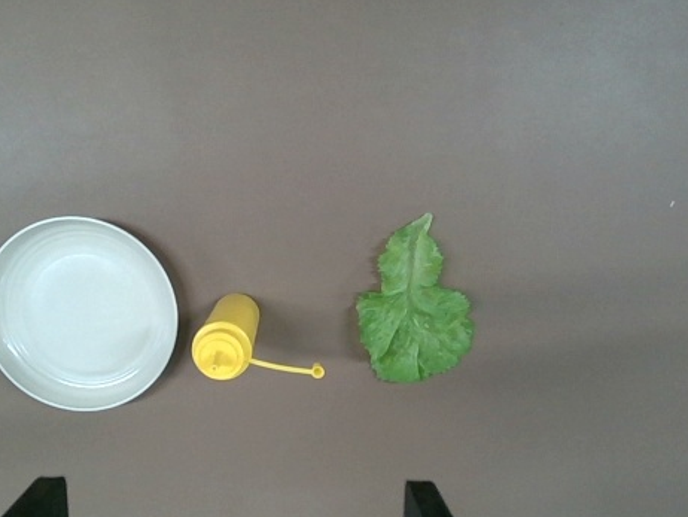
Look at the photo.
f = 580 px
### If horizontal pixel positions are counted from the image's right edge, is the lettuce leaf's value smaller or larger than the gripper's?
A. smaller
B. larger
A

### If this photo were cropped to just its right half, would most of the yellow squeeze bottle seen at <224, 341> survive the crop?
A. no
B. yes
A

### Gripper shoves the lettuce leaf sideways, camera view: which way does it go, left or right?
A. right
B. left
A

